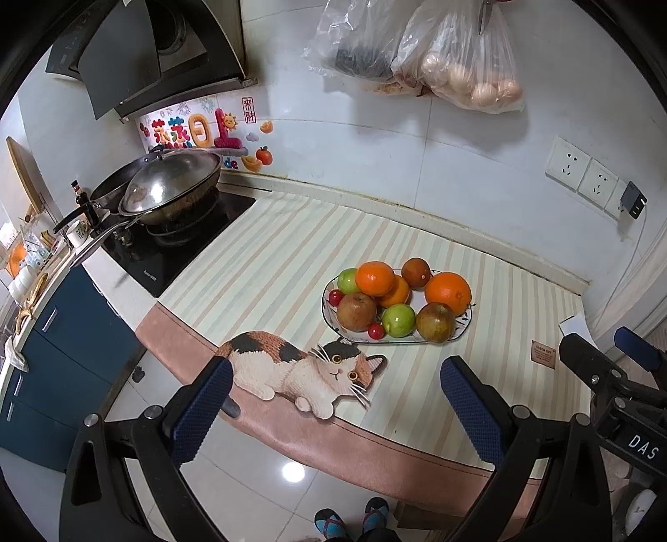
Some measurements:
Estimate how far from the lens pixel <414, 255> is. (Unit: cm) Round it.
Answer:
56 cm
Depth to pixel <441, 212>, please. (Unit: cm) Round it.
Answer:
57 cm
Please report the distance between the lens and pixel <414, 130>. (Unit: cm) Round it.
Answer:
45 cm
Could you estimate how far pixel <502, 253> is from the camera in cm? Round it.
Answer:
54 cm
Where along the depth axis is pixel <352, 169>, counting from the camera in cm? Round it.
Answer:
59 cm
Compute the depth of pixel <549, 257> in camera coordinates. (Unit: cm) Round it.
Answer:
48 cm
